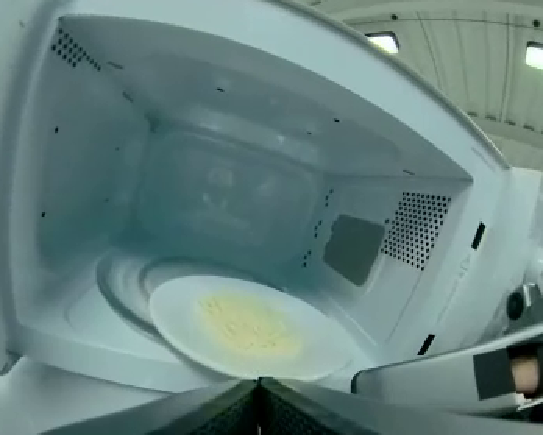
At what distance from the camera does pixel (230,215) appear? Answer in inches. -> approximately 14.5 in
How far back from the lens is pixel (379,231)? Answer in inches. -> approximately 9.5 in
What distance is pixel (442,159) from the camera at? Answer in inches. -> approximately 5.9 in
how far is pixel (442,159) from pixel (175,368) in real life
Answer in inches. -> approximately 8.9 in
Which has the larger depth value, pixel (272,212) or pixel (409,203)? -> pixel (272,212)
